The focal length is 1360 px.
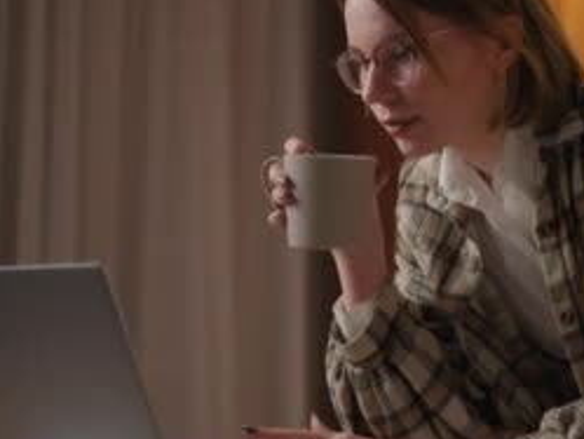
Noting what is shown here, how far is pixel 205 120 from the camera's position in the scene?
3.34 m

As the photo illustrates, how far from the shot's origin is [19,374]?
3.38ft

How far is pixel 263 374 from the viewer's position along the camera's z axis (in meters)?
3.44

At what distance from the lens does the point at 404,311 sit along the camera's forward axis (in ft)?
4.24

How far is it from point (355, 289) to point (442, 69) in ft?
0.77

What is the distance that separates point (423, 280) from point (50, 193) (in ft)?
6.24

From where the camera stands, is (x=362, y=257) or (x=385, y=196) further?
(x=385, y=196)

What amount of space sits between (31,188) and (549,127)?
6.59 feet

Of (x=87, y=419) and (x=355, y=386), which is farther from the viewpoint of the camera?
(x=355, y=386)

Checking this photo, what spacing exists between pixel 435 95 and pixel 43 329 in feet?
1.43

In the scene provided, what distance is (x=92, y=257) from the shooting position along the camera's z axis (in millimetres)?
3184

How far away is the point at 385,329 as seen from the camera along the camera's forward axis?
4.19 ft

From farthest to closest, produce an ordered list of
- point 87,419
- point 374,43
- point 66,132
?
point 66,132 > point 374,43 > point 87,419

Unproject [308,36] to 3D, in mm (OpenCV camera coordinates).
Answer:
(43, -477, 3556)

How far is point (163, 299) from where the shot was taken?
3265 millimetres

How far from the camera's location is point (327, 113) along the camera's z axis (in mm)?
3636

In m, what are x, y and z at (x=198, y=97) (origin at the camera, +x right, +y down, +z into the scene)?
(-0.23, -0.30, 3.33)

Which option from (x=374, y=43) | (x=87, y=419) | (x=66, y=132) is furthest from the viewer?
(x=66, y=132)

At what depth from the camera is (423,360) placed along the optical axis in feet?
4.17

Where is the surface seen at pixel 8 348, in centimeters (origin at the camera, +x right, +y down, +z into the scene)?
(-21, 9, 103)

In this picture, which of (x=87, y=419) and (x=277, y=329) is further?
(x=277, y=329)

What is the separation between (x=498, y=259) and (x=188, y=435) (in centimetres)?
206

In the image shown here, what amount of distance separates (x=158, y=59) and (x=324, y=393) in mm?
950
